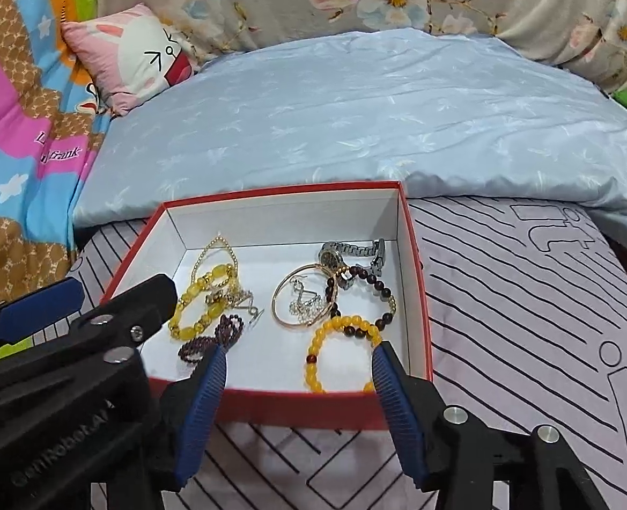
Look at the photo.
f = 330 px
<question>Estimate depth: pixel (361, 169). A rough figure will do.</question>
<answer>It's roughly 35 cm from the lens.</answer>
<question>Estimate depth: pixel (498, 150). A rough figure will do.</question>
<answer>It's roughly 36 cm from the lens.</answer>
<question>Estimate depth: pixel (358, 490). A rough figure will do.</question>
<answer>It's roughly 16 cm from the lens.</answer>
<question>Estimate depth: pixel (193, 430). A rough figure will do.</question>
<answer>It's roughly 7 cm from the lens.</answer>
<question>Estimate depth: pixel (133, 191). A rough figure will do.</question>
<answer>It's roughly 39 cm from the lens.</answer>
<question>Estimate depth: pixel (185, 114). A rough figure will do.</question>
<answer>It's roughly 59 cm from the lens.</answer>
